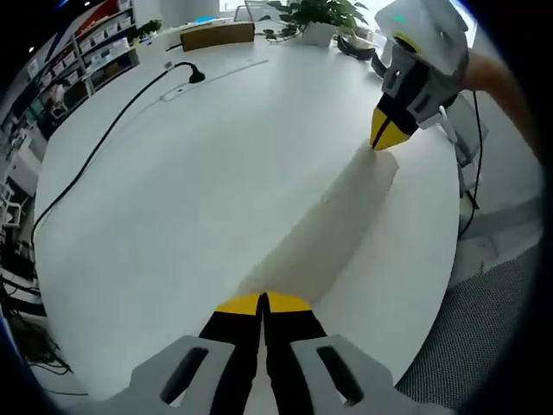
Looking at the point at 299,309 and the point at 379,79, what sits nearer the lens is the point at 299,309.
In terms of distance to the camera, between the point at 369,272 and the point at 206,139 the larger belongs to the point at 206,139.
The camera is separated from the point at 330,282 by 15 cm.
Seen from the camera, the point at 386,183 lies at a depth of 21 cm.
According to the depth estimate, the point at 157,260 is 15 cm from the camera.
